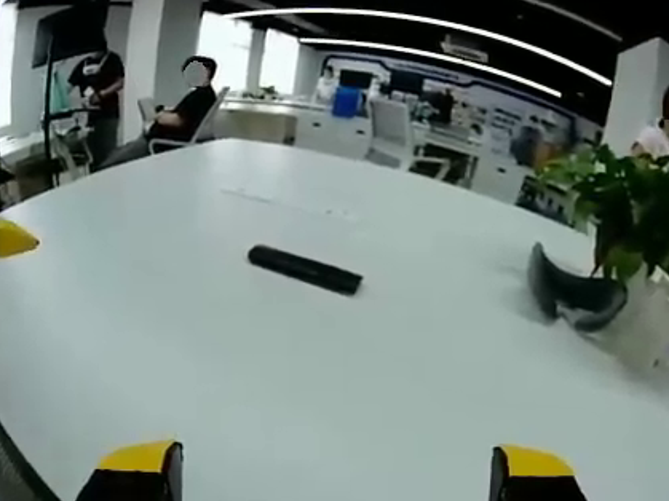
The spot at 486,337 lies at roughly 0.356 m from the camera.
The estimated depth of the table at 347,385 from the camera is 0.272 m.
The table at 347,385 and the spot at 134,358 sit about 0.194 m from each other.
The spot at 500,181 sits 2.342 m from the camera.
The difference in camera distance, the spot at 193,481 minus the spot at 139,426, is -0.026 m.
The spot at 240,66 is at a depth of 4.439 m.
